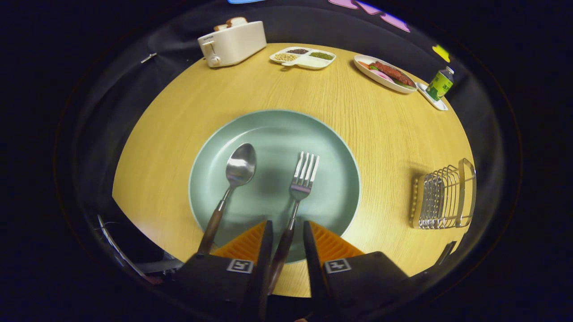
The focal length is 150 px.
If you stretched a string from the point at 314,203 straight to the point at 270,107, how long would it be?
Answer:
0.191 m
Is the point at 270,107 farther from the camera than the point at 224,150?
Answer:
yes
What depth would a depth sensor at the camera report for the point at 281,65?
Answer:
0.290 m
Calculate the distance from the point at 224,150 to the point at 281,65.
Answer:
0.296 m
Range to the point at 314,203?
Answer:
0.169 m
